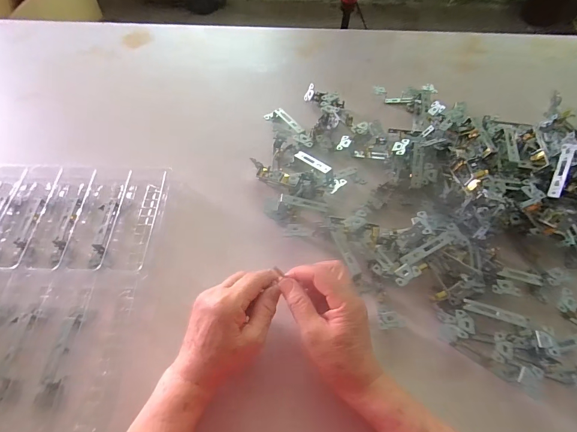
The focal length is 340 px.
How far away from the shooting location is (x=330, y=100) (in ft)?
1.939

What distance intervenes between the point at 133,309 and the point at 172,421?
0.159 meters

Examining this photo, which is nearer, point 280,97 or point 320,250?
point 320,250

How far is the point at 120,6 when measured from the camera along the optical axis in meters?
2.097

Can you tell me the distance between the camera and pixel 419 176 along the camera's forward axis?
18.74 inches

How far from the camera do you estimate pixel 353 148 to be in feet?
1.845

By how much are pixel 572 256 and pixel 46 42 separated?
3.397ft

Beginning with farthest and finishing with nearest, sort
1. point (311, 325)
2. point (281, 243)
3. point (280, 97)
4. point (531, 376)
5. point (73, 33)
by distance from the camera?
1. point (73, 33)
2. point (280, 97)
3. point (281, 243)
4. point (531, 376)
5. point (311, 325)

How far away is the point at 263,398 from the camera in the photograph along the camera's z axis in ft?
1.162

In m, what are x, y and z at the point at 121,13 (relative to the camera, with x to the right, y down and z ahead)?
(-0.999, -1.216, 2.011)

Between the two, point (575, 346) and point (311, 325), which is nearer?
point (311, 325)

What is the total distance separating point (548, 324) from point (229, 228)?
41.6 cm

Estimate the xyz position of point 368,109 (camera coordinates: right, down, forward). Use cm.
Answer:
(14.0, -18.8, 60.1)

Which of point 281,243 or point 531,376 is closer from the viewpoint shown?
point 531,376

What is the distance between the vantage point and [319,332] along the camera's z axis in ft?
1.094

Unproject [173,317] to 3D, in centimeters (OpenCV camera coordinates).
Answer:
(-14.5, 12.8, 42.4)

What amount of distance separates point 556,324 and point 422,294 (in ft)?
0.496

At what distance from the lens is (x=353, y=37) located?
70.2 cm

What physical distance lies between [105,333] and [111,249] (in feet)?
0.369

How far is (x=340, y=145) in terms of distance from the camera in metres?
0.544

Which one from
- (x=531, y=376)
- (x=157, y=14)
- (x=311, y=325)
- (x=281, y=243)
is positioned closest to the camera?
(x=311, y=325)

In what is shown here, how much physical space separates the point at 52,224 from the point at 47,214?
1.7 cm

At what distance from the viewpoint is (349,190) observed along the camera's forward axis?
0.515 metres
